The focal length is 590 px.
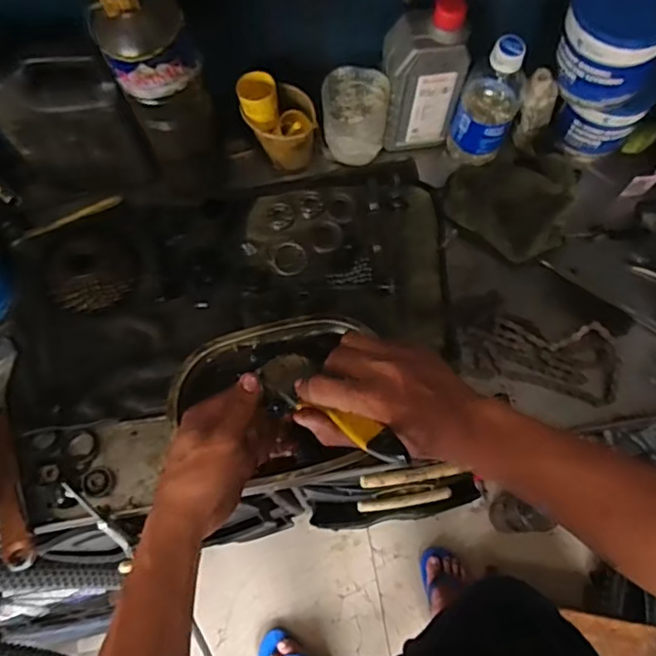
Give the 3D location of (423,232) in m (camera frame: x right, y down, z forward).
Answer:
(0.109, -0.109, 0.667)

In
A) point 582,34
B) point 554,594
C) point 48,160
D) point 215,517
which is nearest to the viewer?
point 215,517

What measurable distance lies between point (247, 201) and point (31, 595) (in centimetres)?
89.4

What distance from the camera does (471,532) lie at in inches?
52.49

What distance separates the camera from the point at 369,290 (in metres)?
0.634

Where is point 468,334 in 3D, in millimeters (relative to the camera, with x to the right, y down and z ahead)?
(153, 7, 628)

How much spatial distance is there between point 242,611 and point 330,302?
0.960 metres

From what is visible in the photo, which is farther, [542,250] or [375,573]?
[375,573]

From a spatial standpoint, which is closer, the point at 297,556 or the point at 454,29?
the point at 454,29

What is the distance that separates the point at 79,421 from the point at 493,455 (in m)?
0.409

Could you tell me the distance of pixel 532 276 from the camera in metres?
0.653

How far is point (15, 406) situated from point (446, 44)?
0.561m

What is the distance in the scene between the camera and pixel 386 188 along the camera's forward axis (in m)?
0.671

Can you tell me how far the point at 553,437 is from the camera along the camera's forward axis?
416 millimetres

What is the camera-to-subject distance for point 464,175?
2.235 feet

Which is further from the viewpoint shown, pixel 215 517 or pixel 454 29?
pixel 454 29

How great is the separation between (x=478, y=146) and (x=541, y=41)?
12.6 cm

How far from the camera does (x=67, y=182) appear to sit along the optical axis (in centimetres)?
69.2

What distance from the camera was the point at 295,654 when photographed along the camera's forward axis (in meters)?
1.249

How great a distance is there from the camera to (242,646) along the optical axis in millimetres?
1278

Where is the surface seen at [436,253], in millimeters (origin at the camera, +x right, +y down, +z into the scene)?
(123, -84, 659)

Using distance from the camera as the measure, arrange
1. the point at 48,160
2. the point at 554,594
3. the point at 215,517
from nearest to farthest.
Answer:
the point at 215,517 → the point at 48,160 → the point at 554,594

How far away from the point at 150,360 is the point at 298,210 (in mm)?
234
